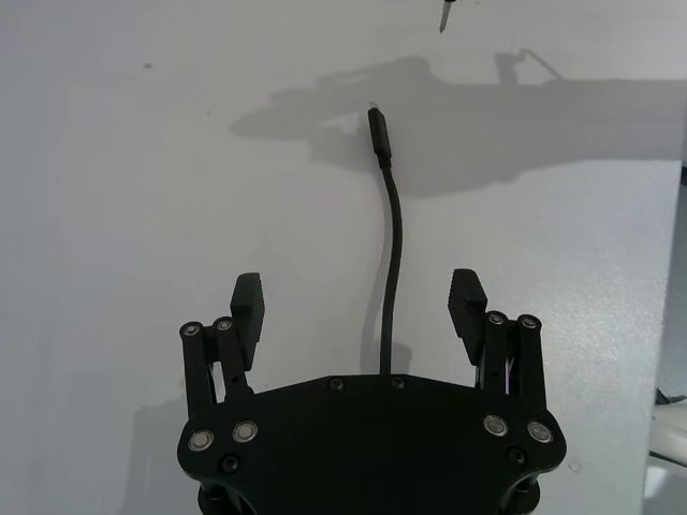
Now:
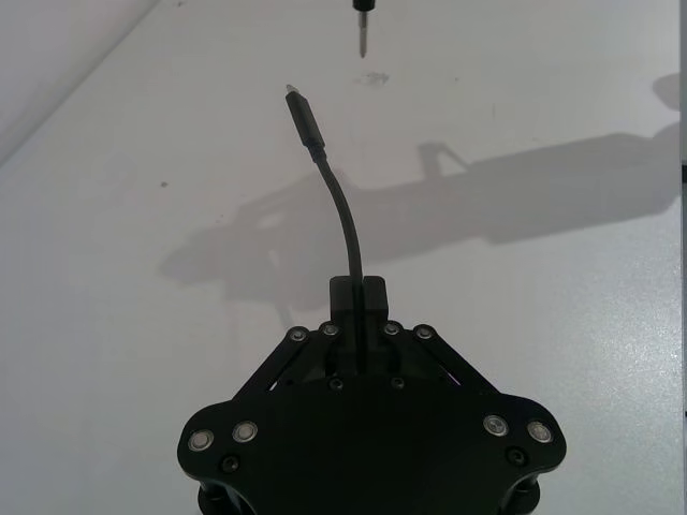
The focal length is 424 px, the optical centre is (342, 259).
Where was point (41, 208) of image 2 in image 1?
[16, 86]
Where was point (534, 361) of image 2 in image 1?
[521, 296]
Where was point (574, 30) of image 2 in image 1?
out of view
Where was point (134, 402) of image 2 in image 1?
[117, 295]
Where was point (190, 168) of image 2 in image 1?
[190, 69]
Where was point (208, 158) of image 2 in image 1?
[210, 60]
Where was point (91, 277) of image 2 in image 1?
[74, 165]
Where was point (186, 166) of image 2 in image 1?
[185, 66]
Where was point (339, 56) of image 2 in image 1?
out of view
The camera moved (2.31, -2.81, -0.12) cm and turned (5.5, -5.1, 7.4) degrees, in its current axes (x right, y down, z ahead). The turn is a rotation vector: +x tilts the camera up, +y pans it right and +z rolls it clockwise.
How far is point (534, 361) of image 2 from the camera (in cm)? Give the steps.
Same point in image 1: (521, 296)
Lens distortion: small
Without the rotation = (521, 296) rotated by (-5.5, 5.1, -7.4) degrees = (576, 313)
Disparity in y = 313 - 361 = -48 px
Pixels from centre = 313 - 259 = 54 px
Depth = (focal length * move down - pixels from centre * move ahead) / disparity = (424 * (-2.81) - 54 * (-0.12)) / (-48) = (-1191.44 - (-6.48)) / (-48) = -1184.96 / (-48) = 24.7 cm
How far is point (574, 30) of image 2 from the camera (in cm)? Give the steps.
Same point in image 1: out of view, so can't triangulate
Depth: about 39.3 cm
